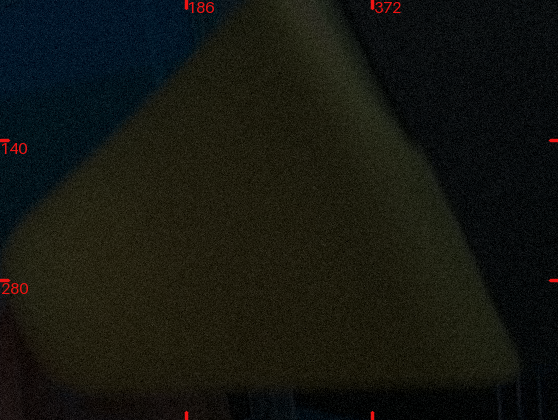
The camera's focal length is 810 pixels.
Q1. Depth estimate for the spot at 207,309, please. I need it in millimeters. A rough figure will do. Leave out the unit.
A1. 64

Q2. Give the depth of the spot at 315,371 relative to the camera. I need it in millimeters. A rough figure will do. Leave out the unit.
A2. 63

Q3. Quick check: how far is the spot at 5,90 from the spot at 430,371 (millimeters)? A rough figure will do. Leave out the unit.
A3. 640

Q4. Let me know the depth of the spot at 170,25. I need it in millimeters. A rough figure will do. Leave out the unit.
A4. 811

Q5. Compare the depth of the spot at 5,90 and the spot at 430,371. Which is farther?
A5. spot at 5,90

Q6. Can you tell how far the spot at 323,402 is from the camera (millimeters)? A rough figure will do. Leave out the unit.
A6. 919

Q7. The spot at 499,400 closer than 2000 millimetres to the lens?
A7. yes

